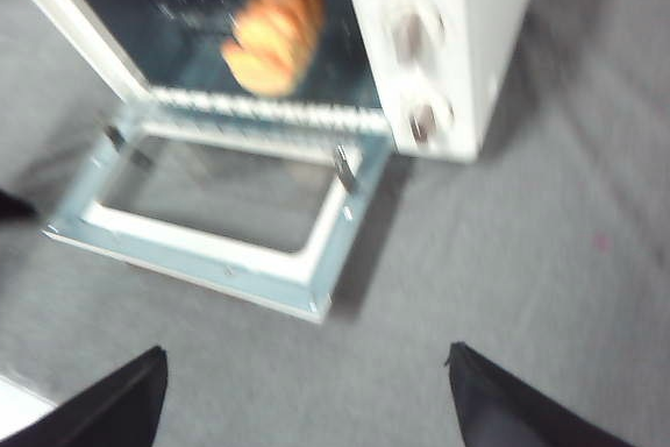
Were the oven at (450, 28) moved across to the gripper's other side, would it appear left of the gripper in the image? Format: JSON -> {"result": "yes"}
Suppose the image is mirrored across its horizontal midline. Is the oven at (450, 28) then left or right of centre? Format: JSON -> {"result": "right"}
